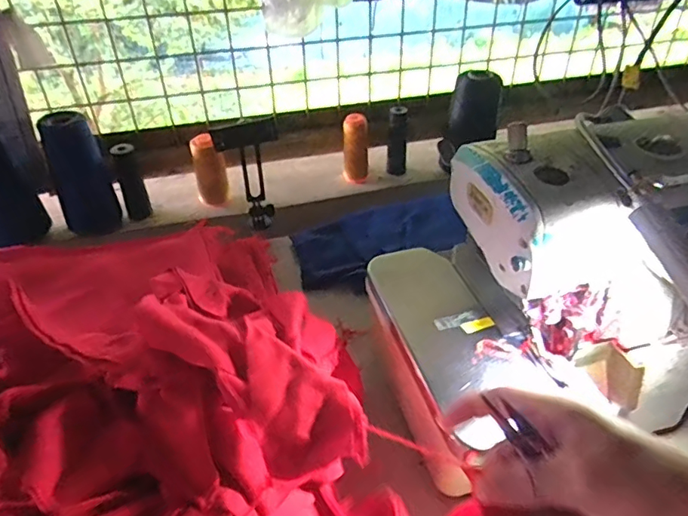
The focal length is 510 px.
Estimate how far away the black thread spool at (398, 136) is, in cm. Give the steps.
Edge pixels: (398, 105), (396, 176)
Real size: about 12.4 cm
Size in the image = sqrt((398 - 396)^2 + (176 - 105)^2) = 71 px
Depth = focal length * real size / size in the image = 510 * 12.4 / 71 = 89.1 cm
